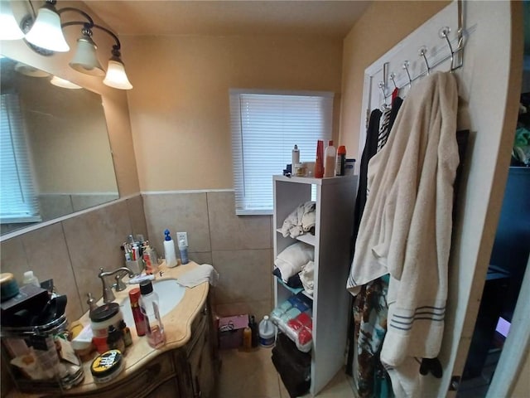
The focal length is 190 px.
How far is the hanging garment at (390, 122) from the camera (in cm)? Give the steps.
Edge pixels: (399, 96), (377, 150)
True size: about 23.9 cm
Apparent size = sqrt((399 - 377)^2 + (150 - 96)^2) = 58 px
Depth = focal length * true size / apparent size = 190 * 23.9 / 58 = 78.3 cm
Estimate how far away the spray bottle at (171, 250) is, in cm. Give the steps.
Edge pixels: (166, 228), (171, 267)
True size: about 26.6 cm
Apparent size = sqrt((171 - 166)^2 + (267 - 228)^2) = 39 px
Depth = focal length * true size / apparent size = 190 * 26.6 / 39 = 129.6 cm
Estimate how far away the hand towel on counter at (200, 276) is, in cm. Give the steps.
Edge pixels: (177, 279), (218, 274)
True size: about 26.0 cm
Apparent size = sqrt((218 - 177)^2 + (279 - 274)^2) = 41 px
Depth = focal length * true size / apparent size = 190 * 26.0 / 41 = 120.5 cm
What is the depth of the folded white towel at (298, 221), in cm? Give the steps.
Edge pixels: (281, 234), (315, 203)
True size: about 27.3 cm
Apparent size = sqrt((315 - 281)^2 + (234 - 203)^2) = 46 px
Depth = focal length * true size / apparent size = 190 * 27.3 / 46 = 112.8 cm
